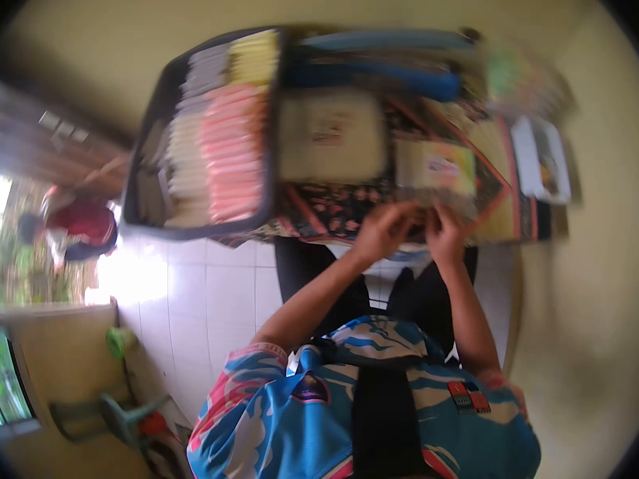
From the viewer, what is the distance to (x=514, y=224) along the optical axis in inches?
17.20

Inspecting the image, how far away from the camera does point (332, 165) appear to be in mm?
496

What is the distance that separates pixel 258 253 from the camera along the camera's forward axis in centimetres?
122.3

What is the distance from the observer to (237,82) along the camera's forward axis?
41.1 cm

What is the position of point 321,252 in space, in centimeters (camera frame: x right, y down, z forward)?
(0.7, 4.2, 82.1)

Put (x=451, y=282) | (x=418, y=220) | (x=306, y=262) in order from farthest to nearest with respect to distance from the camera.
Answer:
(x=306, y=262) > (x=418, y=220) > (x=451, y=282)

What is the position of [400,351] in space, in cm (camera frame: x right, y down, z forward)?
(13.6, 18.7, 36.5)

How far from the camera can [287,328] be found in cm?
41.0

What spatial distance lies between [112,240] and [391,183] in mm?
1741

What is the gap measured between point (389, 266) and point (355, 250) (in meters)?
0.75

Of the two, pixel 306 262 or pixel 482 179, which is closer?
pixel 482 179

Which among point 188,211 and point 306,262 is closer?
point 188,211

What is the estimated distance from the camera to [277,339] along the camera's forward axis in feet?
1.33

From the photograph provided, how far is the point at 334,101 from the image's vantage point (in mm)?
500

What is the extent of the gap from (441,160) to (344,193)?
8.45 inches

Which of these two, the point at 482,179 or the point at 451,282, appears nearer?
the point at 451,282

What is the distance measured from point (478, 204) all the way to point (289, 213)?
40.1cm

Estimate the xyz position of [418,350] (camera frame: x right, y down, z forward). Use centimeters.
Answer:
(18.9, 20.8, 40.5)

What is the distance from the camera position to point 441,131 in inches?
18.53

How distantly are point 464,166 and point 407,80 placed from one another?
23.2 centimetres

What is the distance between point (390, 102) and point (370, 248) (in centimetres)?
34.3

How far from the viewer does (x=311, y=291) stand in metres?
0.43

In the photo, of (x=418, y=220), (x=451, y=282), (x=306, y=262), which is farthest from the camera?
(x=306, y=262)
